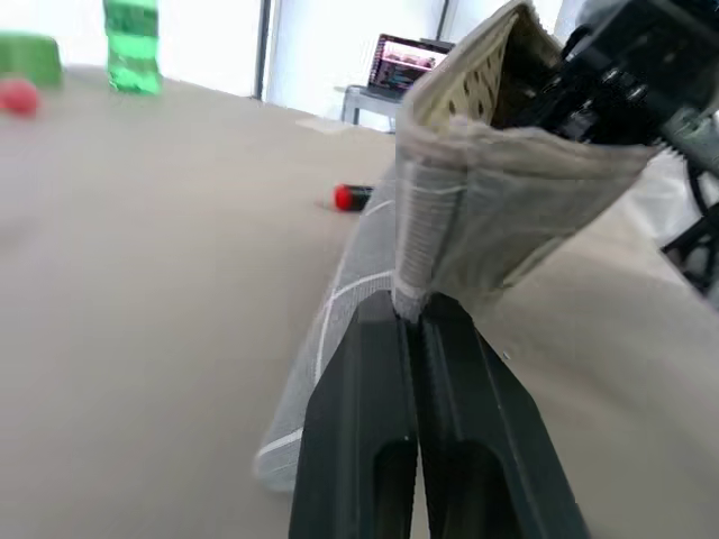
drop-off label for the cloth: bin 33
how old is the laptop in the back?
can't tell from a photo
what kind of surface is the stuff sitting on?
a plain beige-grey tabletop
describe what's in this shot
Black gripper jaws are pinching a greyish fabric item that another robot gripper also seems to be holding, with a few colourful objects and an open laptop further back.
Tell me the depth offset from the spot at pixel (517, 264) to the spot at pixel (615, 117). Use cm. A rough figure will do. Leave out the unit.
5
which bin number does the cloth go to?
bin 33
So how far is the grey plaid pouch at pixel (494, 191) from the spot at pixel (517, 264) in cm? A rough figure will do. Leave out the unit.
4
